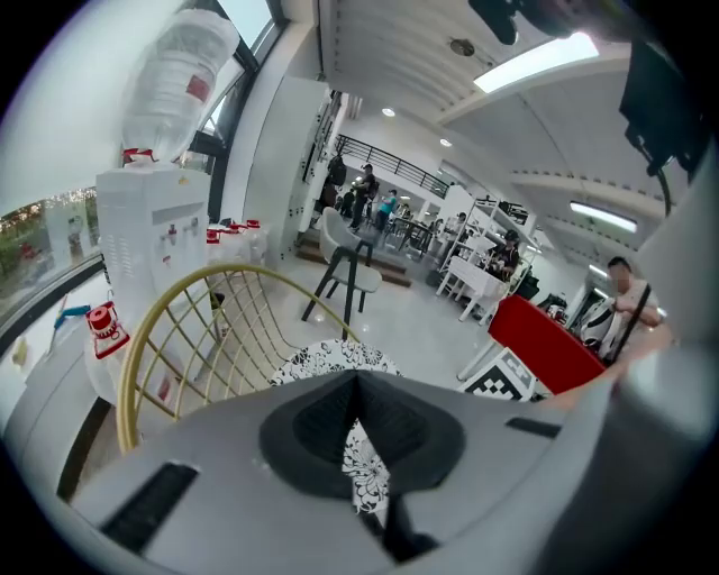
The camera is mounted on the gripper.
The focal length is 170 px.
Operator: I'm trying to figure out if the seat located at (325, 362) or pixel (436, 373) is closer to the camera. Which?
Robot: seat located at (325, 362)
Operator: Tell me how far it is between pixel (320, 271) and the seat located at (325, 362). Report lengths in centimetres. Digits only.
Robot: 175.8
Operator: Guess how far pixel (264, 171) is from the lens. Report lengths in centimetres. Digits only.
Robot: 117.0
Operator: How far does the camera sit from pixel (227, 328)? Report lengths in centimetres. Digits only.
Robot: 78.6
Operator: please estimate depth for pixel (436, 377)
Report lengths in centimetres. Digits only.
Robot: 116.1
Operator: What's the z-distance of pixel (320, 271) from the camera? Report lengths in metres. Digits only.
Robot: 2.096
